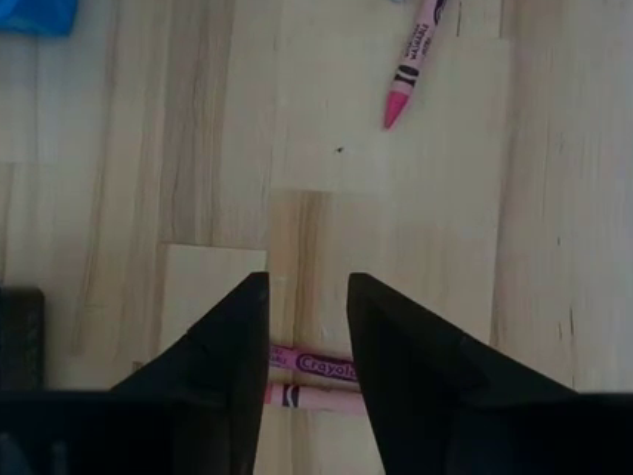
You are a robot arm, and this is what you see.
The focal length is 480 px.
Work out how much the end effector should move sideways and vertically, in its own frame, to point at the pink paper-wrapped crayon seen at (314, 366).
right: 0.6 cm, down: 6.8 cm

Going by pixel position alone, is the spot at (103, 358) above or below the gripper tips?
below

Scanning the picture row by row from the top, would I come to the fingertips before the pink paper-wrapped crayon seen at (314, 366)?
yes

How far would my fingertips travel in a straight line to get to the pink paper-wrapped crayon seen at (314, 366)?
9.4 cm

